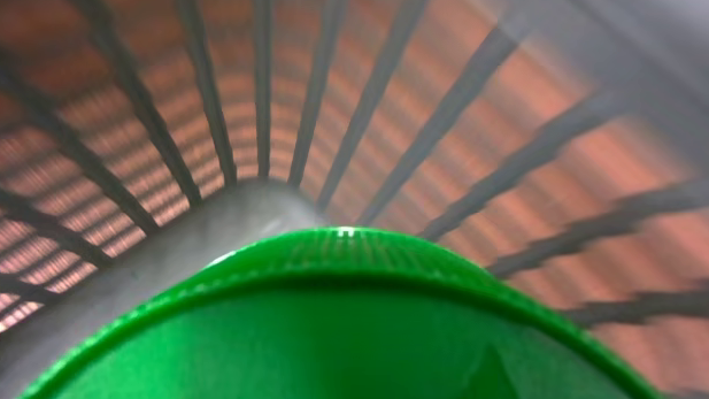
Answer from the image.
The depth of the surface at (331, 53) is 178 millimetres.
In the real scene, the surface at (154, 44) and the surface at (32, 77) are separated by 47 millimetres, point to point.
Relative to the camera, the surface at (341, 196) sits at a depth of 263 millimetres.
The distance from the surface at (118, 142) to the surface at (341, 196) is 137 millimetres.
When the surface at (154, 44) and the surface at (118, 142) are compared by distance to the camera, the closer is the surface at (154, 44).
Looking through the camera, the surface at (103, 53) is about 149 millimetres away.
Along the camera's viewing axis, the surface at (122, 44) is 151 millimetres out.
